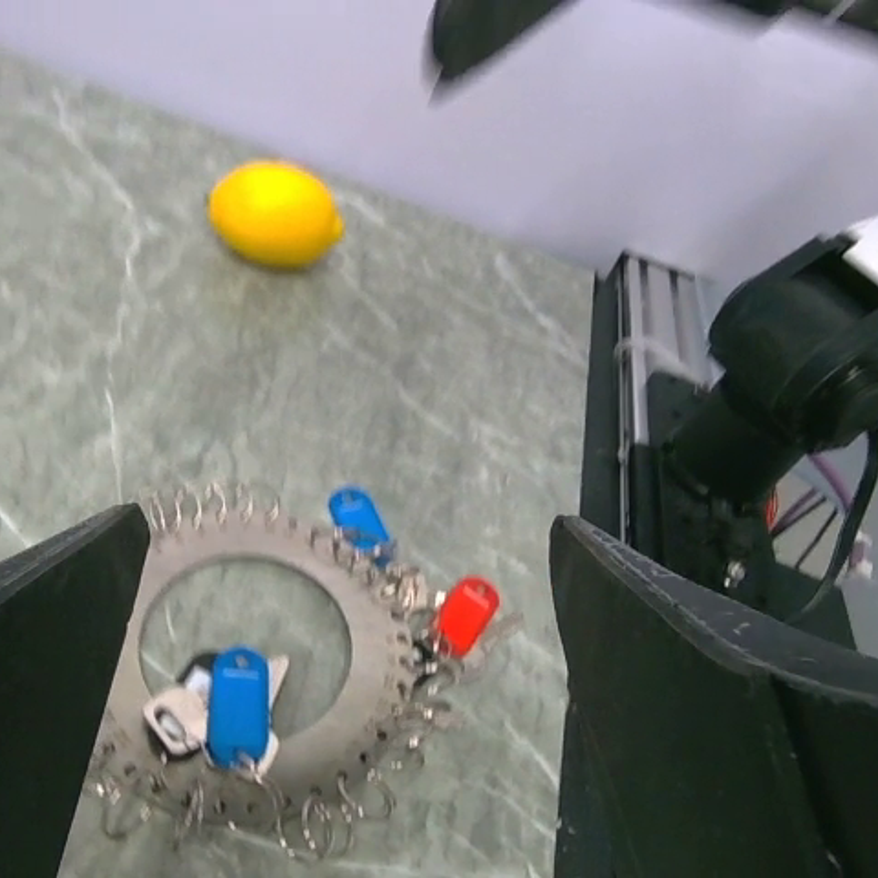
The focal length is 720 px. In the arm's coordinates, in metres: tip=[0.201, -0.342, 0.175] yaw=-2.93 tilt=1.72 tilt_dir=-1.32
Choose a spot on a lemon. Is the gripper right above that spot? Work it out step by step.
Lemon: at (271, 209)
Spot straight below the gripper: (255, 817)
Error right in the picture ≈ -0.046 m, after correcting for the viewing angle (in raw pixels, the point is right of the landing spot)
Error up in the picture ≈ 0.347 m
Picture right, in the arm's axes = (cos(yaw), sin(yaw)) = (cos(-2.93), sin(-2.93)) = (-0.978, -0.210)
Picture up, in the arm's axes = (-sin(yaw), cos(yaw)) = (0.210, -0.978)
Move = error right · picture right + error up · picture up = -0.046 · (-0.978, -0.210) + 0.347 · (0.210, -0.978) = (0.118, -0.330) m
New position = tip + move = (0.201, -0.342) + (0.118, -0.330) = (0.319, -0.672) m
Distance to move = √(0.118² + (-0.330)²) = 0.350 m
Lined up (within 0.02 m)? 0.350 ≥ 0.02, so no
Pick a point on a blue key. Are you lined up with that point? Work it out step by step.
Blue key: at (238, 694)
Spot straight below the gripper: (255, 817)
Error right in the picture ≈ -0.013 m
Error up in the picture ≈ 0.038 m
Picture right, in the arm's axes = (cos(yaw), sin(yaw)) = (cos(-2.93), sin(-2.93)) = (-0.978, -0.210)
Picture up, in the arm's axes = (-sin(yaw), cos(yaw)) = (0.210, -0.978)
Move = error right · picture right + error up · picture up = -0.013 · (-0.978, -0.210) + 0.038 · (0.210, -0.978) = (0.021, -0.034) m
New position = tip + move = (0.201, -0.342) + (0.021, -0.034) = (0.222, -0.376) m
Distance to move = √(0.021² + (-0.034)²) = 0.040 m
Lined up (within 0.02 m)? 0.040 ≥ 0.02, so no
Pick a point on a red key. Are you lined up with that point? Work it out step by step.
Red key: at (471, 604)
Spot straight below the gripper: (255, 817)
Error right in the picture ≈ 0.084 m
Error up in the picture ≈ 0.097 m
Picture right, in the arm's axes = (cos(yaw), sin(yaw)) = (cos(-2.93), sin(-2.93)) = (-0.978, -0.210)
Picture up, in the arm's axes = (-sin(yaw), cos(yaw)) = (0.210, -0.978)
Move = error right · picture right + error up · picture up = 0.084 · (-0.978, -0.210) + 0.097 · (0.210, -0.978) = (-0.062, -0.113) m
New position = tip + move = (0.201, -0.342) + (-0.062, -0.113) = (0.139, -0.455) m
Distance to move = √((-0.062)² + (-0.113)²) = 0.129 m
Lined up (within 0.02 m)? 0.129 ≥ 0.02, so no
